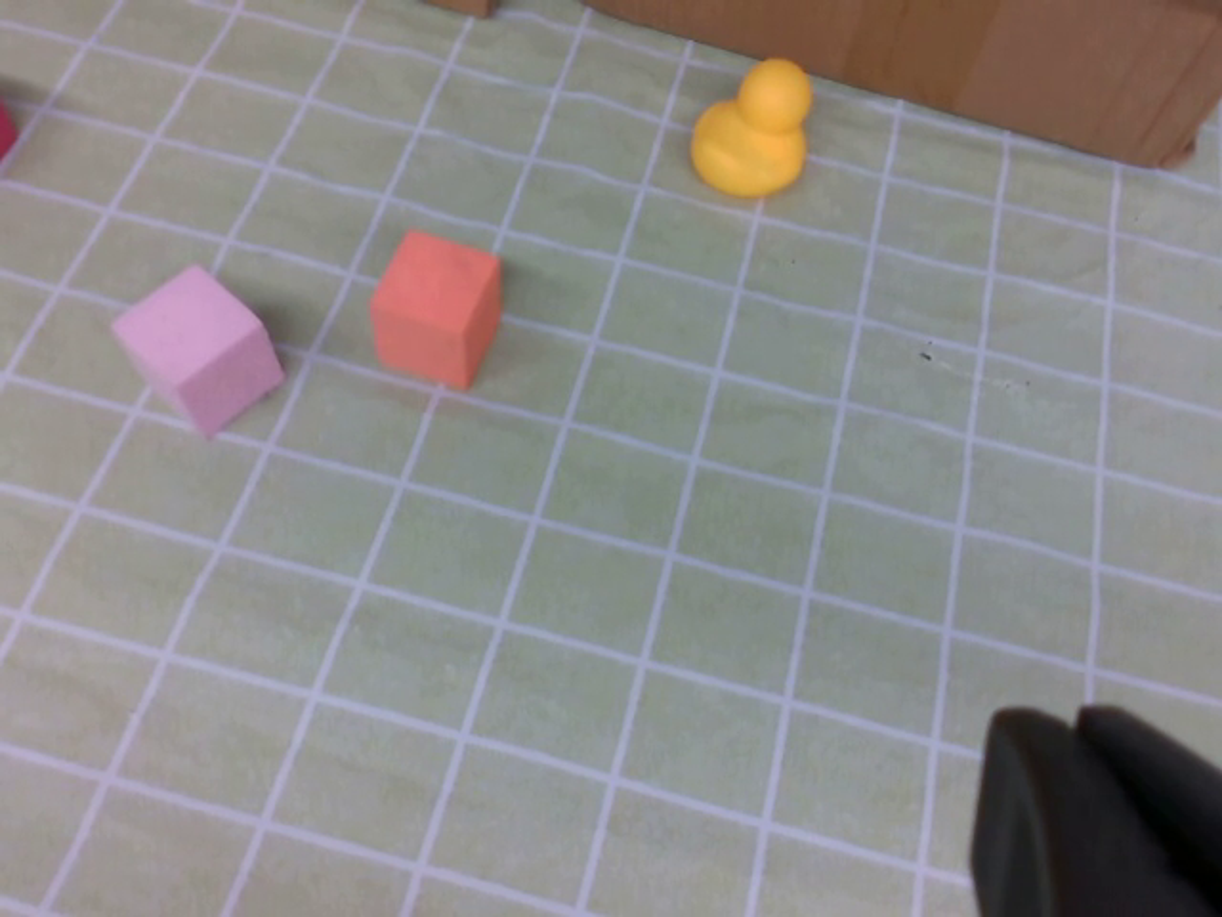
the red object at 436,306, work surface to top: 36 mm
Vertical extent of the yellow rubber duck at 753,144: 44 mm
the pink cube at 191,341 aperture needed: 41 mm
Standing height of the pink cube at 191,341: 38 mm
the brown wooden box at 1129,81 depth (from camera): 469 mm
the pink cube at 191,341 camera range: 377 mm
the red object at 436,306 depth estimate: 394 mm
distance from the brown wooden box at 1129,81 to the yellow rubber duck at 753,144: 154 mm
